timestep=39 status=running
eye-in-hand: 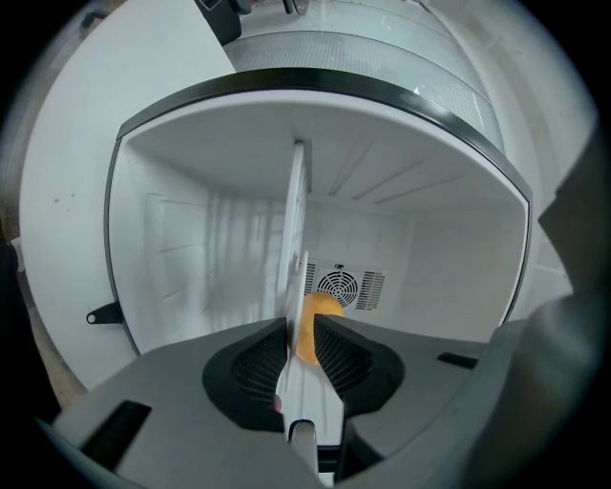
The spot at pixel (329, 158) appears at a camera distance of 0.10 metres.
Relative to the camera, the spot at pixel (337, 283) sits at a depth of 0.27 metres.
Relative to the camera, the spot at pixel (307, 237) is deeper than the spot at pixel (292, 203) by 0.17 metres.
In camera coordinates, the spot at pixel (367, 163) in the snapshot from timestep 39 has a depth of 0.10 metres.
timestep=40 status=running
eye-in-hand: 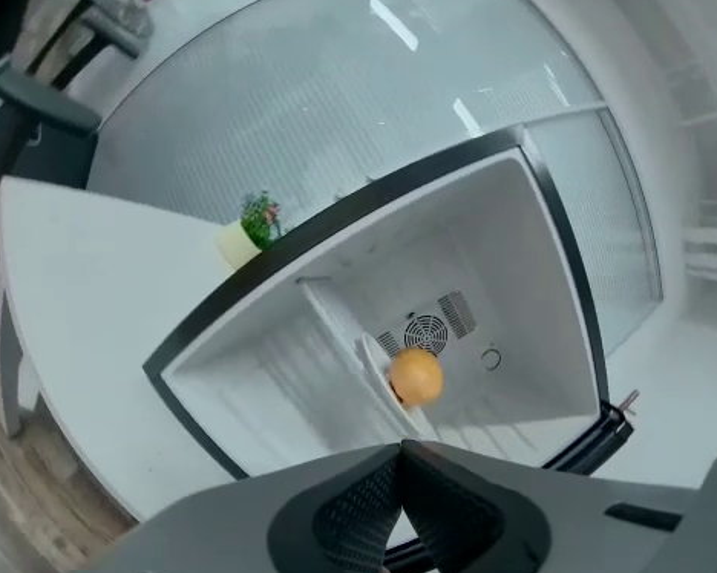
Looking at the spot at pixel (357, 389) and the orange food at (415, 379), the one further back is the spot at pixel (357, 389).
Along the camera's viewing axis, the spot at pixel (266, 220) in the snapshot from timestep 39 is 0.26 metres out.
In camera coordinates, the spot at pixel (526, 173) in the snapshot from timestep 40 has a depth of 0.17 metres.
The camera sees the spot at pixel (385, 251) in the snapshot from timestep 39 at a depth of 0.26 metres.
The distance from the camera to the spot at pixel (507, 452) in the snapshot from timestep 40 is 0.23 metres.
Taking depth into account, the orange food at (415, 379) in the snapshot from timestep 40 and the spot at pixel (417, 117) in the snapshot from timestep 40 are 0.77 metres apart.
